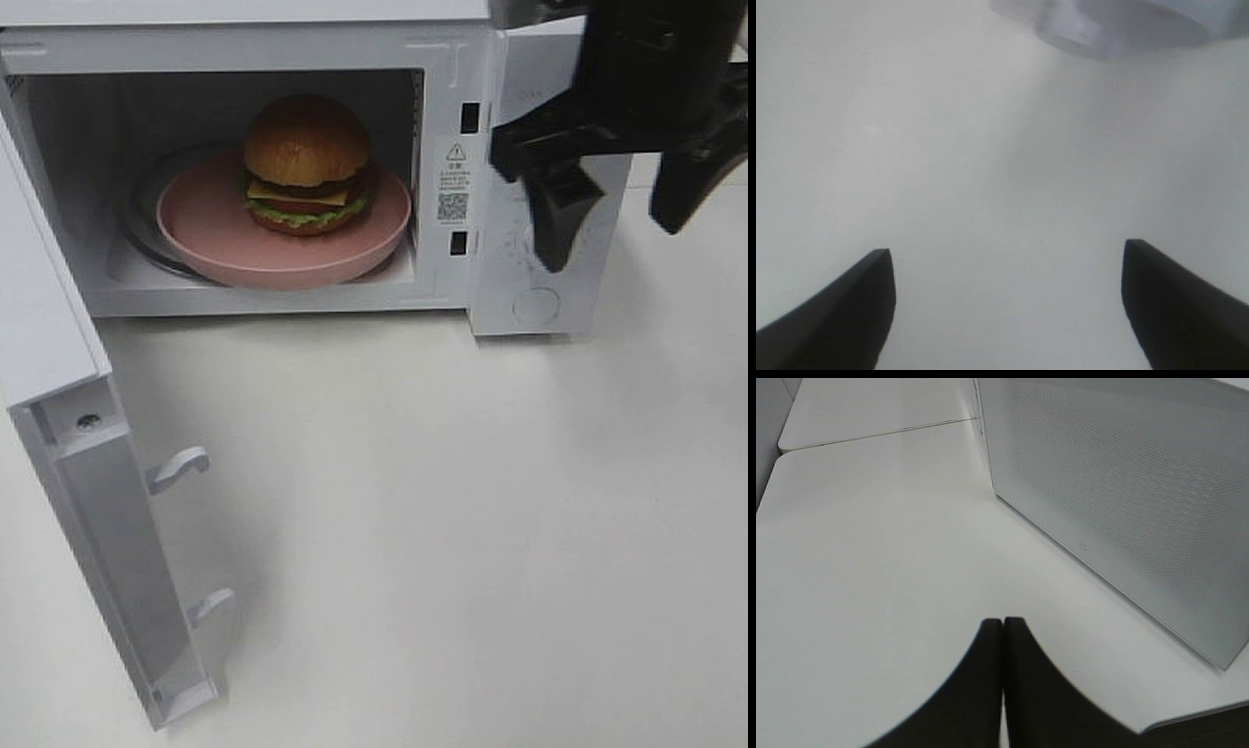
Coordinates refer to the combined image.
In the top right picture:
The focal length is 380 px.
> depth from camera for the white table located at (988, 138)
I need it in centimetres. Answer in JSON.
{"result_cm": 29.0}
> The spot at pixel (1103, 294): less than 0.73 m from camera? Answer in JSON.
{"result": true}
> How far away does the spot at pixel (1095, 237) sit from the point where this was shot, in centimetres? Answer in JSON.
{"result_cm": 30.9}
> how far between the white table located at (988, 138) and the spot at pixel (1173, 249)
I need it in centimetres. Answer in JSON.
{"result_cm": 17.4}
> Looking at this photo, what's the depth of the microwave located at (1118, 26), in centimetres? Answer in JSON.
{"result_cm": 27.6}
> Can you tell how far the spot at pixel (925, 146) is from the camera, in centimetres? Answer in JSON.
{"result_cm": 28.9}
